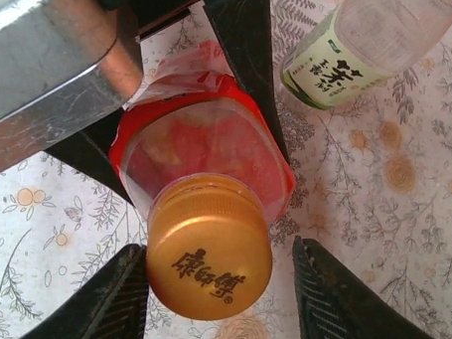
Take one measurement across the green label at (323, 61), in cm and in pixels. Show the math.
Actual size ≈ 5.7 cm
Edges: (305, 38), (352, 96)
Size in the image = √((352 − 305)² + (96 − 38)²) = 75 px
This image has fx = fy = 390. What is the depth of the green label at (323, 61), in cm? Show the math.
Depth = focal length × actual size ÷ size in the image = 390 × 5.7 ÷ 75 = 29.6 cm
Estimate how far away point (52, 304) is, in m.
0.278
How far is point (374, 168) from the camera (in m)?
0.379
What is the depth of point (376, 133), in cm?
38.9
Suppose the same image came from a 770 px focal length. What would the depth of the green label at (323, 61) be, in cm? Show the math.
Depth = focal length × actual size ÷ size in the image = 770 × 5.7 ÷ 75 = 58.5 cm
